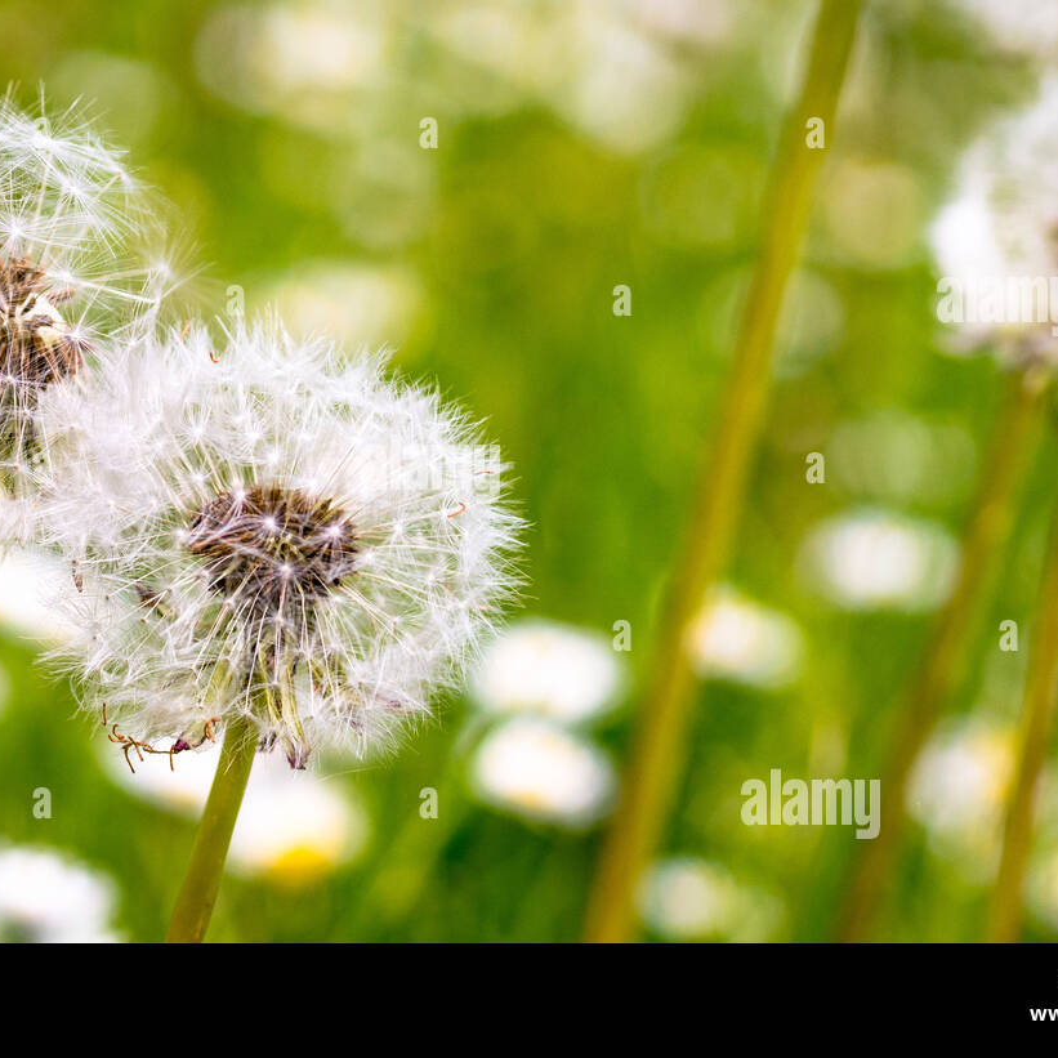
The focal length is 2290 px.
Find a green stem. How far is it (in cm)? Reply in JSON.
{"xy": [942, 654], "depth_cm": 30.2}
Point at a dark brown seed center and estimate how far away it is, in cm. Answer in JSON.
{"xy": [273, 549], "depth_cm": 21.8}
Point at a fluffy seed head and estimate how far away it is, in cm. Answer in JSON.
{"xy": [269, 541], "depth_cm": 21.8}
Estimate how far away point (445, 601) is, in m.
0.227
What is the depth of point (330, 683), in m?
0.219
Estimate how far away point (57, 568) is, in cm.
21.8
